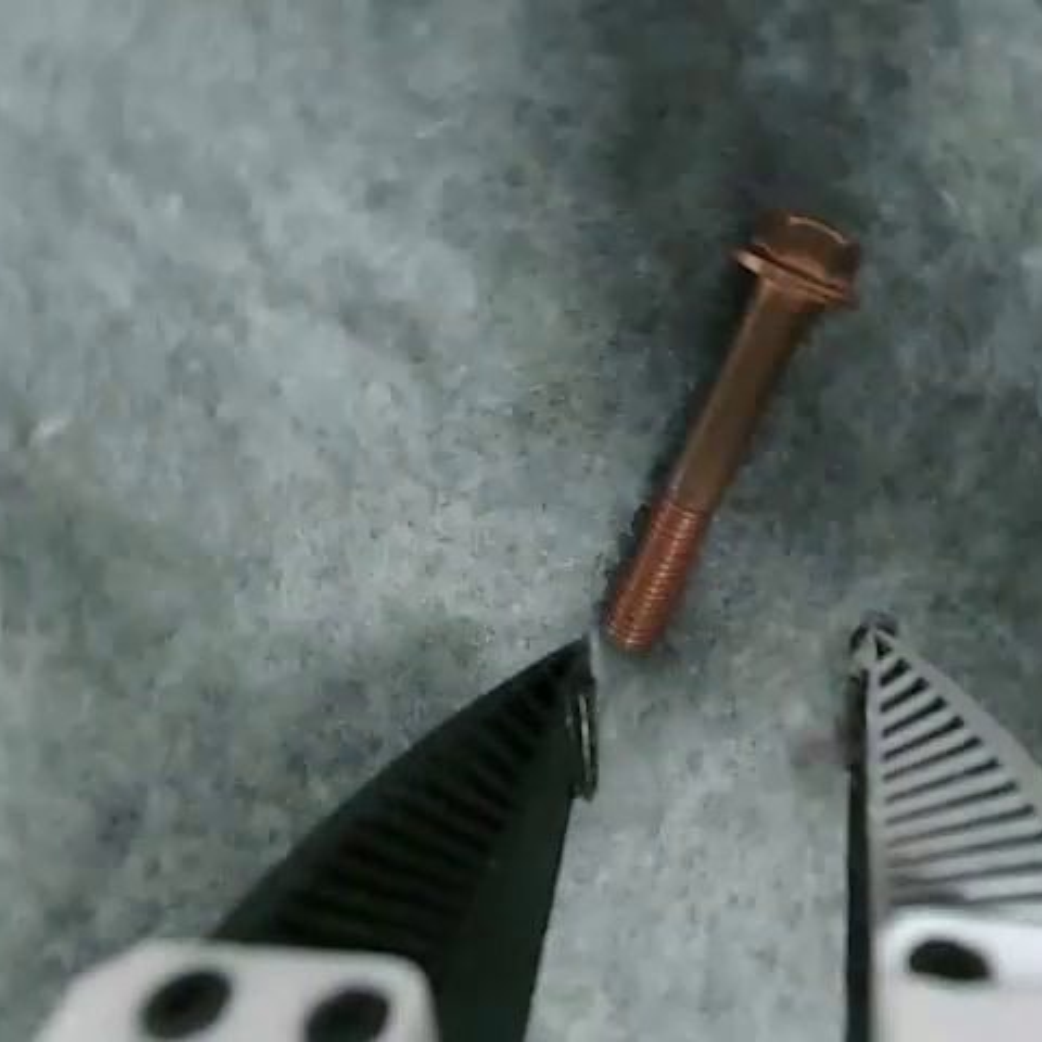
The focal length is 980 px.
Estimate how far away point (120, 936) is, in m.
0.213
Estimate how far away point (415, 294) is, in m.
0.164
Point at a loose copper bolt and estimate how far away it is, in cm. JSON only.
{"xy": [726, 443], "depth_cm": 16.1}
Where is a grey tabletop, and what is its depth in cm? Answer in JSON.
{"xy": [218, 328], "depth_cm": 16.9}
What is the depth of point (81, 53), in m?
0.158
